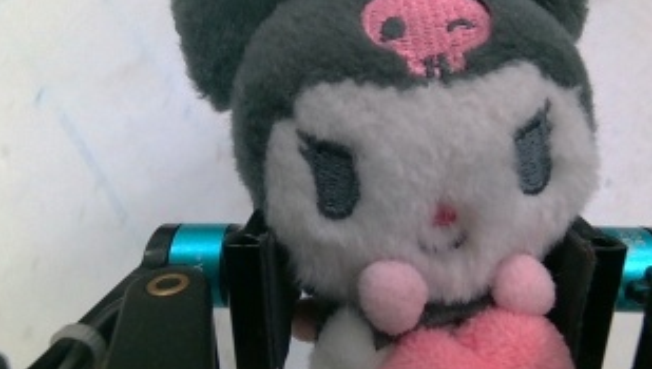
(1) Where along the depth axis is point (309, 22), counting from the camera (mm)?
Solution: 62
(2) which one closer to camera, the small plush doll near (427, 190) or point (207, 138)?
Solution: small plush doll near (427, 190)
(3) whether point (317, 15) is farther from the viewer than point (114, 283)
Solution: no
